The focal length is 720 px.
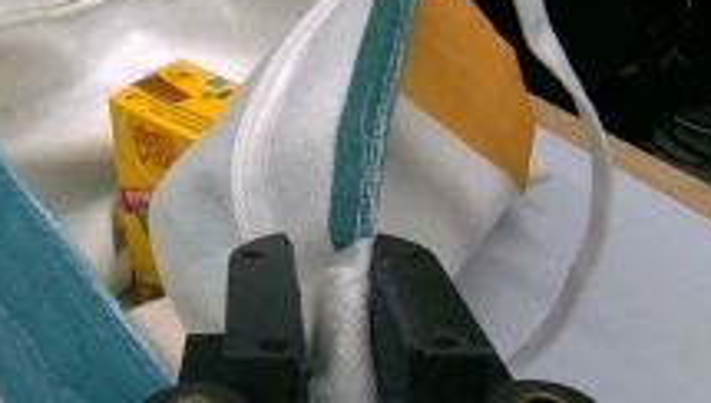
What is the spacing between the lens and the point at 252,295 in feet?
0.29

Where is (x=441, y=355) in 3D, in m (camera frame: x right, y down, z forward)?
(0.009, 0.016, 0.076)

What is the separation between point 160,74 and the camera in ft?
0.86

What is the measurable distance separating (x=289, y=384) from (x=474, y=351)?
0.065ft

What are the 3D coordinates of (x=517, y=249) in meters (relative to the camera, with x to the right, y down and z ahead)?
(0.081, 0.025, 0.375)

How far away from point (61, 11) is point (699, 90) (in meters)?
1.99

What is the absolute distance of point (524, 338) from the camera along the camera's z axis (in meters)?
0.33

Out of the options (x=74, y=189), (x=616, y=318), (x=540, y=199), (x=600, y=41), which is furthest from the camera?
(x=600, y=41)

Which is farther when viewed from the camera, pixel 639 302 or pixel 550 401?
pixel 639 302

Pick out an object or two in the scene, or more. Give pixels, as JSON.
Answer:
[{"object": "cloth", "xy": [64, 61]}, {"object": "carton", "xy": [163, 146]}]

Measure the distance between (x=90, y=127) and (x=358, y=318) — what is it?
21.7 cm

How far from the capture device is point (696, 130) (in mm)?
1870

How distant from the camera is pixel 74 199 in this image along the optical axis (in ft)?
0.94

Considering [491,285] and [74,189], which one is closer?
[74,189]

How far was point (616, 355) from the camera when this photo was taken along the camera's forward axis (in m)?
0.32

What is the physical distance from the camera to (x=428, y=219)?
0.922 feet

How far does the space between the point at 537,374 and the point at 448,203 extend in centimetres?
9.1

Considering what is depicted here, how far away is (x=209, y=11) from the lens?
0.972ft
